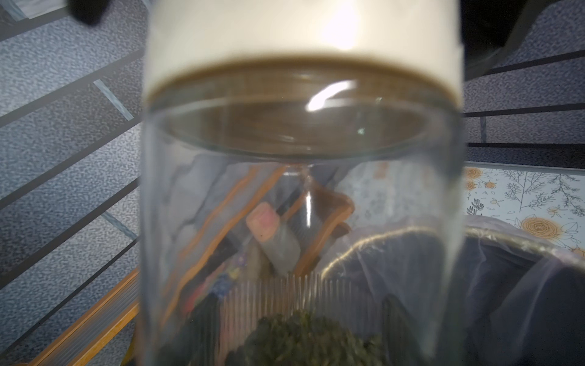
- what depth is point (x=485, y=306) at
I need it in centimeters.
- 17.5 cm
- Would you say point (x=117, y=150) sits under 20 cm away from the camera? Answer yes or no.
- No
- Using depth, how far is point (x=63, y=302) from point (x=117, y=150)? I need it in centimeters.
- 26.6 cm
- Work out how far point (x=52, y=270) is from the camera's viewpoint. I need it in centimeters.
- 35.0 cm
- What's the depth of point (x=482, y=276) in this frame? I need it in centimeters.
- 16.4 cm
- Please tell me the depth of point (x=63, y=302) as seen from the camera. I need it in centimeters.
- 36.4 cm
